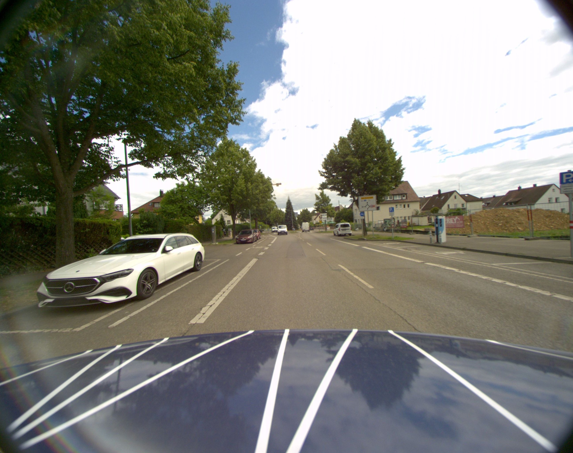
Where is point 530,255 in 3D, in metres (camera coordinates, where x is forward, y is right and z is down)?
(7.96, 9.61, 1.07)

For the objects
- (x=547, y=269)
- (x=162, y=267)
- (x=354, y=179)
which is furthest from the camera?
(x=354, y=179)

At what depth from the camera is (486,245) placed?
35.4 ft

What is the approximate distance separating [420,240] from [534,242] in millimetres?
5499

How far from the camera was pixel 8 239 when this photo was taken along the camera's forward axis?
23.7 feet

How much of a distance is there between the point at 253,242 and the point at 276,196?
32.4 m

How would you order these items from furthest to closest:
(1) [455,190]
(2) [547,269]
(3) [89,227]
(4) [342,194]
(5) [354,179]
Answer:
(1) [455,190]
(4) [342,194]
(5) [354,179]
(3) [89,227]
(2) [547,269]

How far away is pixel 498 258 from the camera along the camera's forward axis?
835 cm

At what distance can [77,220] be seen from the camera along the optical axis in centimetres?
1777

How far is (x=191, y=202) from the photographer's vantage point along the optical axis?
69.2ft

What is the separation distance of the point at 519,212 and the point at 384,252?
93.8 feet

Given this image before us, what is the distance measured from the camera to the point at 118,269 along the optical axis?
14.6ft

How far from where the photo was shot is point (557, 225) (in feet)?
76.7

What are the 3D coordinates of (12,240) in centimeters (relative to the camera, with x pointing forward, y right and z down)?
(737, -1007, 44)

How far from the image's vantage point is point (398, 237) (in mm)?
18634

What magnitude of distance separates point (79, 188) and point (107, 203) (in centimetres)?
2023

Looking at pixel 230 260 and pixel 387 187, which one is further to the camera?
pixel 387 187

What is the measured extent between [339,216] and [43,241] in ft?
203

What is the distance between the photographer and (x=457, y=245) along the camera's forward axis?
11.7 m

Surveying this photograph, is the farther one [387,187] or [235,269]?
[387,187]

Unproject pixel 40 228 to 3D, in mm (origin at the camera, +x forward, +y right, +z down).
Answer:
(8171, -10048, 0)

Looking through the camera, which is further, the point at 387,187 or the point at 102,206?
the point at 102,206

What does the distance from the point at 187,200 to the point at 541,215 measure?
4235cm
